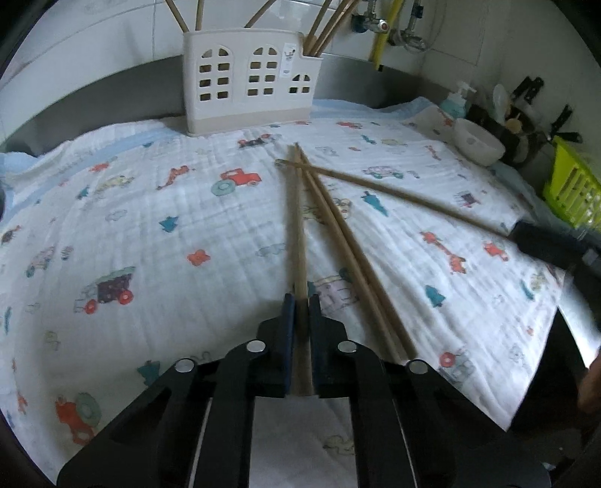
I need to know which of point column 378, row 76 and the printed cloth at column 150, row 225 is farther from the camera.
point column 378, row 76
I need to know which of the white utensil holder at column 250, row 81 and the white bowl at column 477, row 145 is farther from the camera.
the white bowl
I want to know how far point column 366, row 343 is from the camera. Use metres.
0.116 m
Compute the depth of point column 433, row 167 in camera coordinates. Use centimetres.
28.2 cm
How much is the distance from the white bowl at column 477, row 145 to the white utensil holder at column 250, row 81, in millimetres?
404 mm
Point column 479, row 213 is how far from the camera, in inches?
8.9 in
